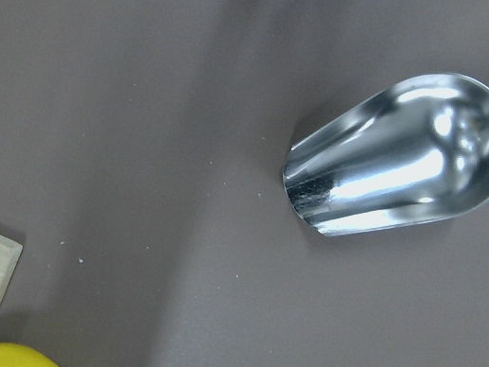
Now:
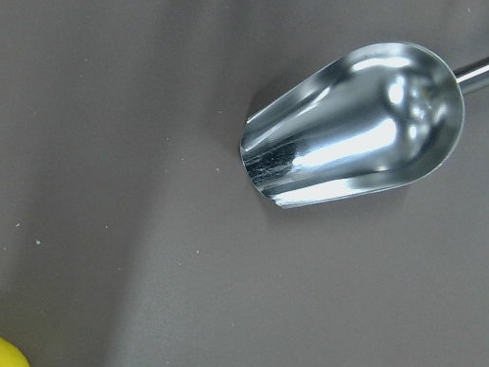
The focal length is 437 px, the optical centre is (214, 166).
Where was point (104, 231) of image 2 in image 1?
[145, 252]
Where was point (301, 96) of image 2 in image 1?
[345, 126]
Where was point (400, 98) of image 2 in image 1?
[448, 129]
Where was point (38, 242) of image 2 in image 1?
[81, 261]
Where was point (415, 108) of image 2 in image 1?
[463, 139]
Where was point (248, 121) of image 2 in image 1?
[292, 148]
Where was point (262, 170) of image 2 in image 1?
[304, 197]
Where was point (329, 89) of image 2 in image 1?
[374, 119]
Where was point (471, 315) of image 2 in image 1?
out of view
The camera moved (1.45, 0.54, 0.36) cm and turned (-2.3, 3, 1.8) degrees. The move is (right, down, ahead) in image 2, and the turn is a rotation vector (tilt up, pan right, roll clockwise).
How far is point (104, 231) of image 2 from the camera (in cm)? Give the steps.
Same point in image 1: (145, 252)
Lens distortion: small
Corrected for the turn = (145, 252) rotated by (2.3, -3, -1.8) degrees = (124, 237)
Shift in x = 124 - 104 = 20 px
Pixels from centre = 124 - 214 = -90 px
Depth = (focal length × move right - pixels from centre × move ahead) / shift = (437 × 1.45 - (-90) × 0.36) / 20 = (633.65 - (-32.4)) / 20 = 666.05 / 20 = 33.3 cm
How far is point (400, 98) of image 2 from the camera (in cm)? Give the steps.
Same point in image 1: (448, 129)
Lens distortion: small
Corrected for the turn = (448, 129) rotated by (2.3, -3, -1.8) degrees = (419, 106)
Shift in x = 419 - 400 = 19 px
Pixels from centre = 419 - 214 = 205 px
Depth = (focal length × move right - pixels from centre × move ahead) / shift = (437 × 1.45 - 205 × 0.36) / 19 = (633.65 - 73.8) / 19 = 559.85 / 19 = 29.5 cm
